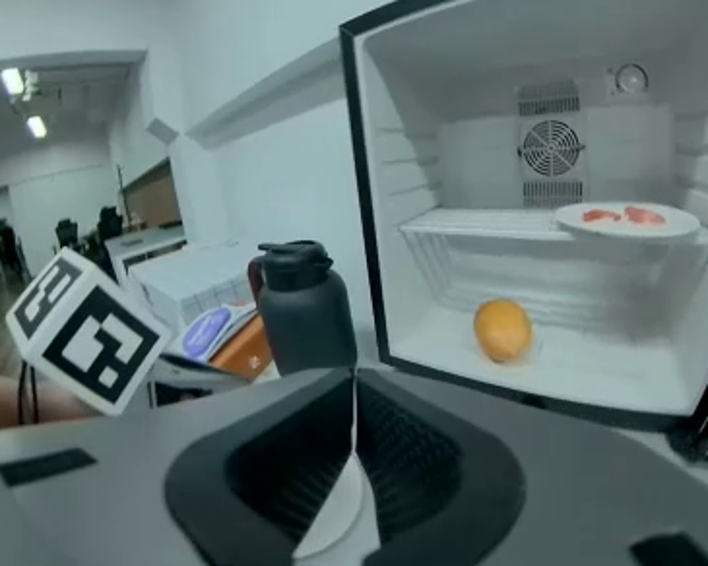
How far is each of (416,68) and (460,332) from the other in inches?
15.33

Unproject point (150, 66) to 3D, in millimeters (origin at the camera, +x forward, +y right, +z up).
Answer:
(1451, -1451, 1438)

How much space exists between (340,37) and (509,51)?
0.23 meters

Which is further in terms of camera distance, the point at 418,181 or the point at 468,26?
the point at 418,181

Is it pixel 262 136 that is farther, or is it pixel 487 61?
pixel 262 136

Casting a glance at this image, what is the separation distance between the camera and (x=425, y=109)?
388 mm

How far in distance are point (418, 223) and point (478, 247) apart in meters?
0.18

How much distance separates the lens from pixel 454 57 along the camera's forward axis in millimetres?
311

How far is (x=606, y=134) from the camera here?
0.29 metres

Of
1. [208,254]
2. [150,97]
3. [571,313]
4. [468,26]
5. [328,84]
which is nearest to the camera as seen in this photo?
[468,26]

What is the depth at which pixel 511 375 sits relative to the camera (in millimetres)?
331

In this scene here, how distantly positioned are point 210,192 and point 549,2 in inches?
85.95

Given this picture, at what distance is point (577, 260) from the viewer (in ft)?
1.30

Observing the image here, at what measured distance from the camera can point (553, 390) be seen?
29.4 cm

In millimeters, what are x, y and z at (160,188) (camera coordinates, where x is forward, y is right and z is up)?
(2858, -2214, 993)

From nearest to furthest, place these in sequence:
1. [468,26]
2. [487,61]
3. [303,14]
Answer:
[468,26] → [487,61] → [303,14]

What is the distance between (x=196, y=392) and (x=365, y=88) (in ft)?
1.12

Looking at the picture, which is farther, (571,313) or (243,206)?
(243,206)

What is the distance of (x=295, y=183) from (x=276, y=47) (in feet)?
2.03

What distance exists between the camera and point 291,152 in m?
1.28

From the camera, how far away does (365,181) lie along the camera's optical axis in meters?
0.33

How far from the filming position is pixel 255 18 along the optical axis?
908 mm

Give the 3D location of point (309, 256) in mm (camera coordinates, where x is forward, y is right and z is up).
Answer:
(398, -61, 35)
